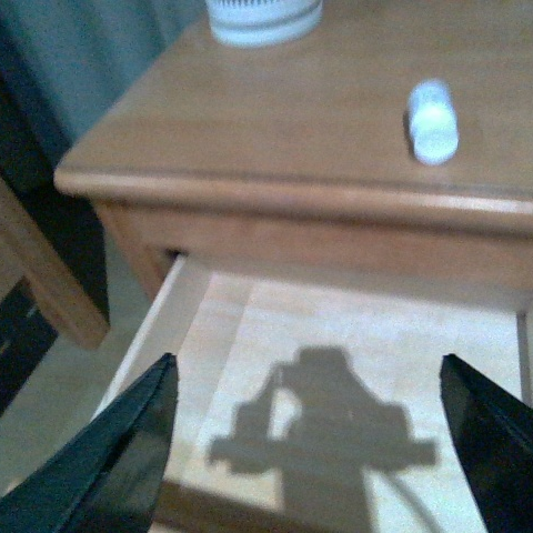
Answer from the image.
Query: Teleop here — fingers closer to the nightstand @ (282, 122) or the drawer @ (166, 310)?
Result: The nightstand
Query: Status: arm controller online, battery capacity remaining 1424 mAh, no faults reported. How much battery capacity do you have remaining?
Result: I have 1424 mAh of battery capacity remaining.
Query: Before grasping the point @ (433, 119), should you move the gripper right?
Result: Yes
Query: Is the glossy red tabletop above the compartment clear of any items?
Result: The tabletop is brown rather than red, and it has a small pale cylindrical item and a white round object on it.
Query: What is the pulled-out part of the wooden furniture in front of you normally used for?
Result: A drawer is normally used for storing small belongings out of sight.
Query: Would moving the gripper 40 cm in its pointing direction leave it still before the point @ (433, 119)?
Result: No
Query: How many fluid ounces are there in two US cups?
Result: 16 fluid ounces.
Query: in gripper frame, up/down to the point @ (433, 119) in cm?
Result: Up: 1.3 cm
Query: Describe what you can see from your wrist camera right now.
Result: I'm looking down at a brown wooden piece of furniture with an open, pale-lined drawer that has a dark shadow cast inside it. A small whitish cylinder and the base of a white round object are on the top surface. Dark gripper fingers show at the lower left and right, and there is a bluish curtain-like surface at the upper left.
